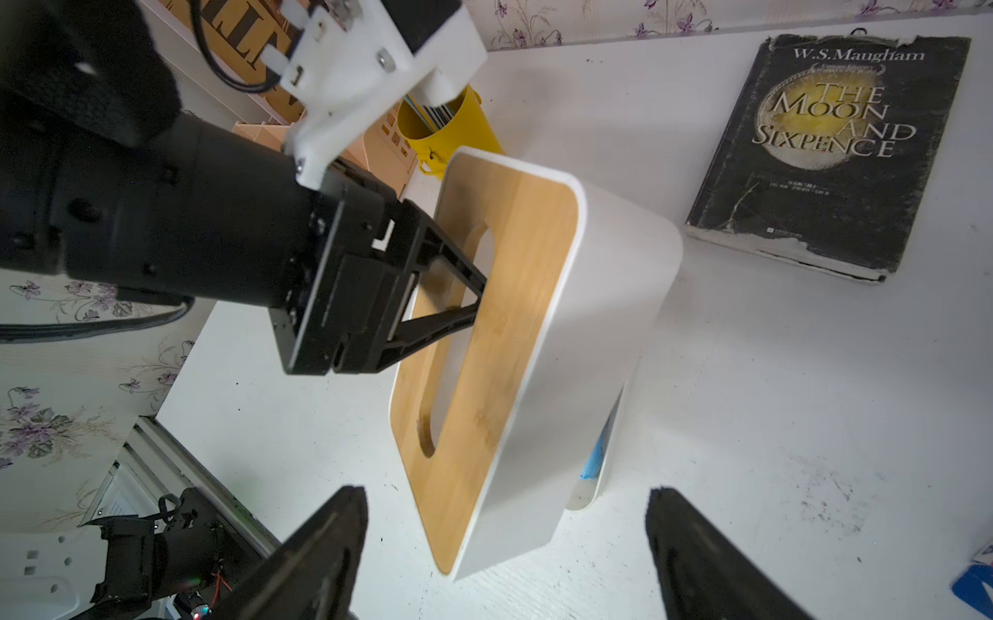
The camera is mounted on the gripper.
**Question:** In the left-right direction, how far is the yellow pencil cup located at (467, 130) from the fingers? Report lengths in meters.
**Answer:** Left by 0.039 m

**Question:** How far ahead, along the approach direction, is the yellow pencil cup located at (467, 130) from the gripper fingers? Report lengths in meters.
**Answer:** Roughly 0.355 m

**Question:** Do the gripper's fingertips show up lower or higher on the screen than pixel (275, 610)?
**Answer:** Higher

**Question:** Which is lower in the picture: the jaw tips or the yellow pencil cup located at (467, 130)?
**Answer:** The jaw tips

